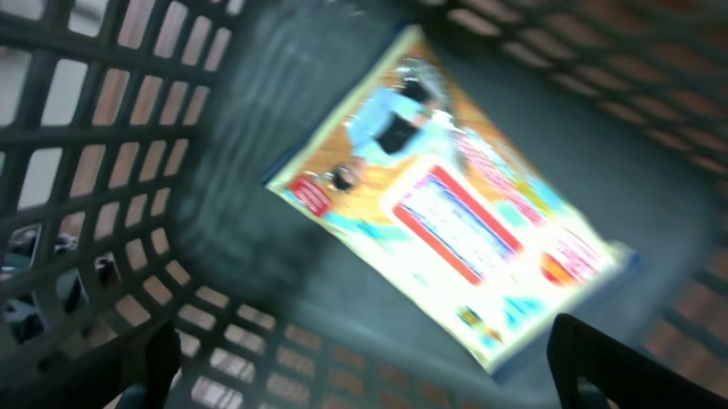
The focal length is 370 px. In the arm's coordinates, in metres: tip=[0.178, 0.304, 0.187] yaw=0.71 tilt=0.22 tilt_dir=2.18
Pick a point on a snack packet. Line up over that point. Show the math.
Snack packet: at (407, 176)
Going straight down, the gripper lands at: (358, 201)
Error right in the picture ≈ 0.032 m
Error up in the picture ≈ 0.017 m
Picture right, in the arm's axes = (cos(yaw), sin(yaw)) = (cos(0.71), sin(0.71)) = (0.758, 0.652)
Picture up, in the arm's axes = (-sin(yaw), cos(yaw)) = (-0.652, 0.758)
Move = error right × picture right + error up × picture up = 0.032 × (0.758, 0.652) + 0.017 × (-0.652, 0.758) = (0.013, 0.034) m
Goal = tip + move = (0.178, 0.304) + (0.013, 0.034) = (0.191, 0.338) m
Length of the move = √(0.013² + 0.034²) = 0.036 m
Already lined up (within 0.02 m)? 0.036 ≥ 0.02, so no
